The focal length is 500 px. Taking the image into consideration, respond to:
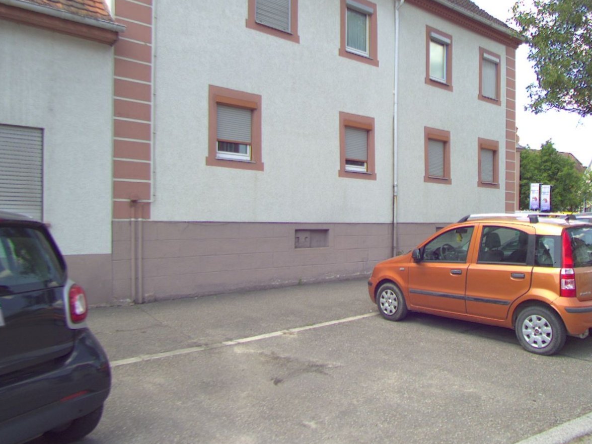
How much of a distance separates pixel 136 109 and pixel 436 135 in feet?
26.6

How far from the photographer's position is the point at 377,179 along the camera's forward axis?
12074mm

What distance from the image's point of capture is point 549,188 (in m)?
58.1

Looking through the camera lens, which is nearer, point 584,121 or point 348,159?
point 584,121

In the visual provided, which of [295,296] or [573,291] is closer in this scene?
[573,291]

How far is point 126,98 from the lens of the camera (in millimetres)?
8507

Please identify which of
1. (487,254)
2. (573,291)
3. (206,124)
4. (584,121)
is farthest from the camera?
(584,121)

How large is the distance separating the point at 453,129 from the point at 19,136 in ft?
35.1

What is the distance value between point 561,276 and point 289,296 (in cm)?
489

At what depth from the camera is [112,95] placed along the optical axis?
331 inches

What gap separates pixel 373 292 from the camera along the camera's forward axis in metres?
7.67

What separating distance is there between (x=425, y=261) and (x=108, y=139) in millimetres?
5347

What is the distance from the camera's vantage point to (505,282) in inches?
228

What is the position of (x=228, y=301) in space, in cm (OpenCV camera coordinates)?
(-113, 130, 860)

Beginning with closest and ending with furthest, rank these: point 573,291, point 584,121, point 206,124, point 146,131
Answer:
point 573,291, point 146,131, point 206,124, point 584,121

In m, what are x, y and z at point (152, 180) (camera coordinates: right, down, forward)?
(-2.45, -0.69, 8.80)

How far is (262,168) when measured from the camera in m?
10.1

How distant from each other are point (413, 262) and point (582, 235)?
7.44ft

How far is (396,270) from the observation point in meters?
7.23

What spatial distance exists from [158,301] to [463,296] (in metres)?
5.09

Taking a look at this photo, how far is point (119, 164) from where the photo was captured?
8442mm

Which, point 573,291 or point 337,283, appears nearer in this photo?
point 573,291

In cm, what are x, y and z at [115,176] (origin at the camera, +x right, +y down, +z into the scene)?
(-293, -72, 843)
